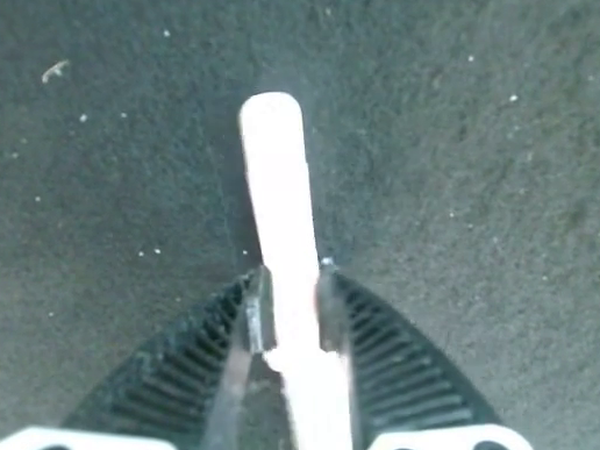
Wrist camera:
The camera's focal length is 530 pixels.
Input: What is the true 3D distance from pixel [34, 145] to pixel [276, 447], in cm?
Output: Roughly 11.4cm.
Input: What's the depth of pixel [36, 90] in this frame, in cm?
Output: Roughly 12.8cm.
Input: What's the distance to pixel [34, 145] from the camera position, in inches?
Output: Roughly 5.2in.
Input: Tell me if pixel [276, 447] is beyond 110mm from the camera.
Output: Yes.
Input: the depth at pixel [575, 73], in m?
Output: Roughly 0.124m.
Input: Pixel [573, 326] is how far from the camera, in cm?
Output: Roughly 15.0cm.
